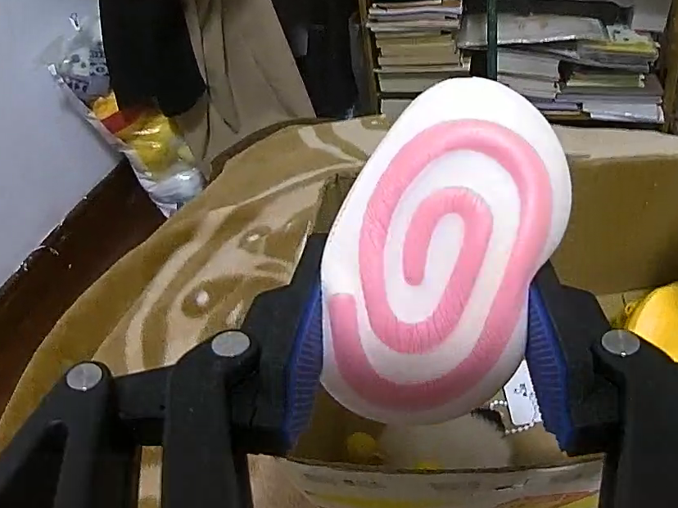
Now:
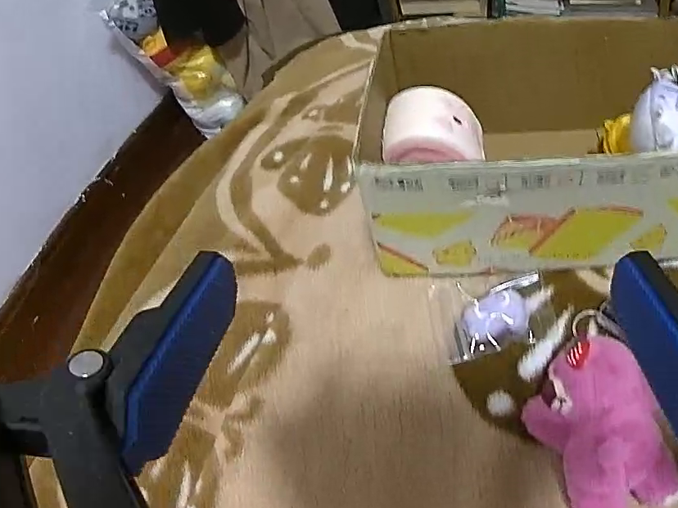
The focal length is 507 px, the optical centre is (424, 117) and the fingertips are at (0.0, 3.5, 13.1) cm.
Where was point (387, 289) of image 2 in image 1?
out of view
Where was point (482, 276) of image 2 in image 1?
out of view
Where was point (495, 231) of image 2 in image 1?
[497, 505]
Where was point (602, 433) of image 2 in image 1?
out of view
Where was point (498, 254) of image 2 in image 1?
out of view
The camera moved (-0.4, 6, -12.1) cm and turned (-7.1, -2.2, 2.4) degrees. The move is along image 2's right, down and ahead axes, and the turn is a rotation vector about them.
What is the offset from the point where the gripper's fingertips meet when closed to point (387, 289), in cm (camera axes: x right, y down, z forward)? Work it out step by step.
Same point in image 1: out of view, so can't triangulate
Depth by eye ~ 33.0 cm
Right of the camera ~ -2.5 cm
Down from the camera ~ 11.7 cm
Offset = (right, down, depth) - fingertips = (-2.5, 11.7, 33.0) - (0.0, 3.5, 13.1) = (-2.5, 8.2, 19.9) cm
Between the fingers? no
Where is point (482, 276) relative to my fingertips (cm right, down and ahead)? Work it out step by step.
Same point in image 1: out of view, so can't triangulate
Depth by eye ~ 32.6 cm
Right of the camera ~ 3.9 cm
Down from the camera ~ 10.7 cm
Offset = (right, down, depth) - fingertips = (3.9, 10.7, 32.6) - (0.0, 3.5, 13.1) = (3.9, 7.2, 19.5) cm
Between the fingers? no
